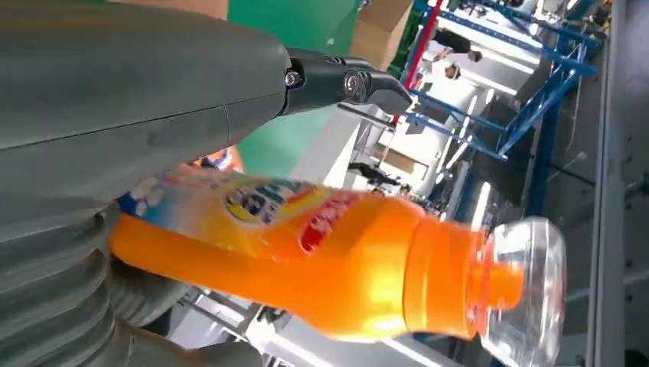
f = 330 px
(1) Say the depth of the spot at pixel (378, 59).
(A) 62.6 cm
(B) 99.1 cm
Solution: B
